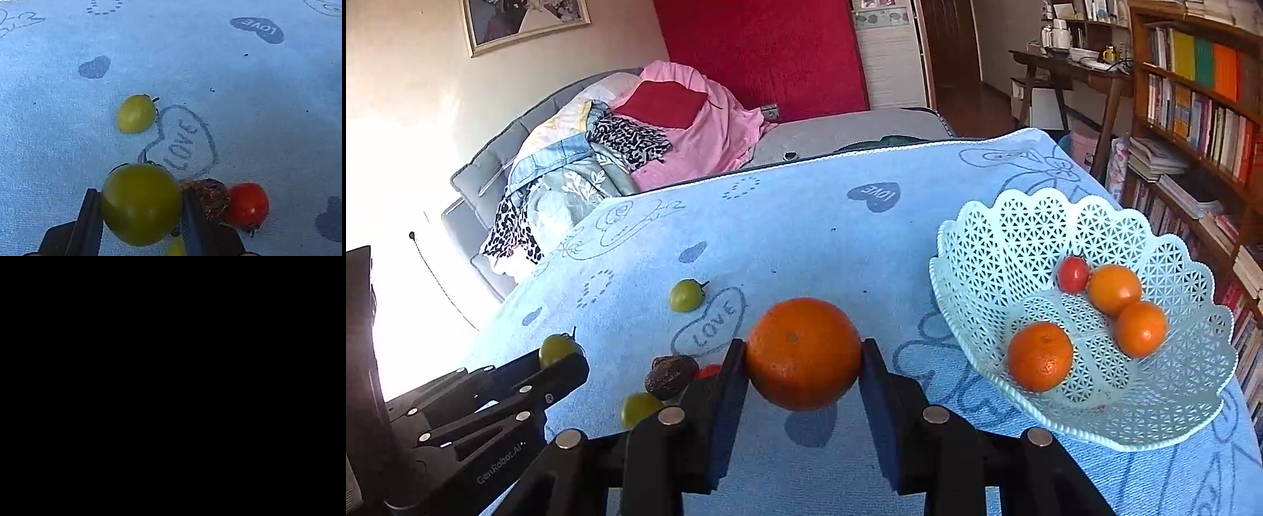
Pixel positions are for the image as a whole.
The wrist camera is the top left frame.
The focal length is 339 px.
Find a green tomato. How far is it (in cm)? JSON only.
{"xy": [140, 203], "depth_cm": 10.8}
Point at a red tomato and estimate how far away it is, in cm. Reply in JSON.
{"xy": [248, 204], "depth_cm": 18.4}
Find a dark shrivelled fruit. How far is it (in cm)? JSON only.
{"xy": [211, 197], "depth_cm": 17.5}
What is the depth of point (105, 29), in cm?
38.4
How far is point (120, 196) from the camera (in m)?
0.110
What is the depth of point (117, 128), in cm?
26.2
